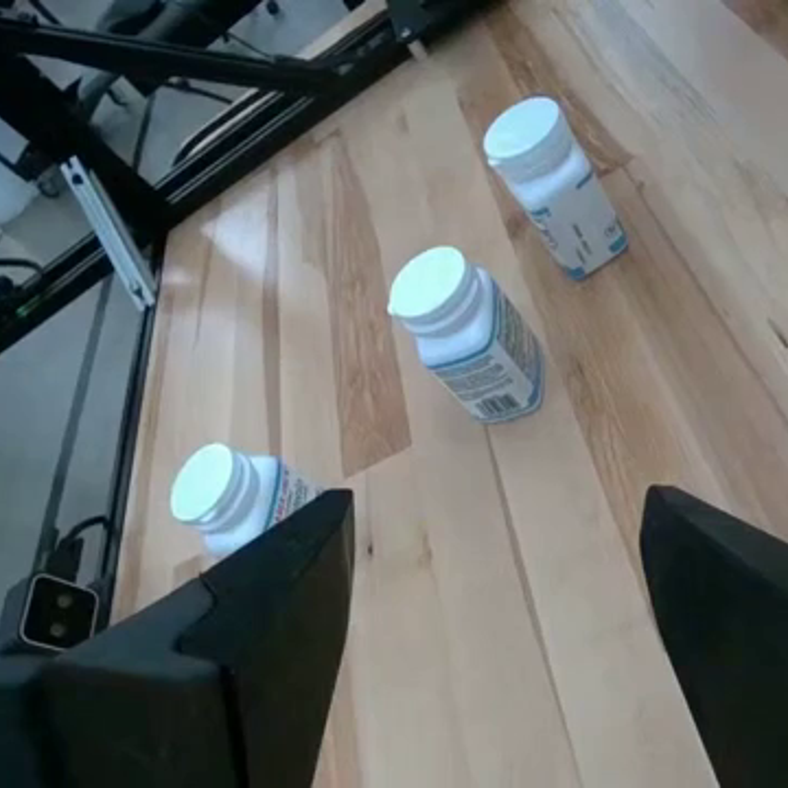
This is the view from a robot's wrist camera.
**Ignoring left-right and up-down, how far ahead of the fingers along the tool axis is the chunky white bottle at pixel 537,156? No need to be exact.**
25cm in the pointing direction.

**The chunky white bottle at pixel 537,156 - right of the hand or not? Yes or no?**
yes

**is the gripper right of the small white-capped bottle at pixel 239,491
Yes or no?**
yes

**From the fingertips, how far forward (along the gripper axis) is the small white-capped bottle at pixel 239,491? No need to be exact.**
Still 19cm.

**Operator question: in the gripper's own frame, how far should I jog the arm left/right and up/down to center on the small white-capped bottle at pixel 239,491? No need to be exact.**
It's 10cm left and 10cm down.

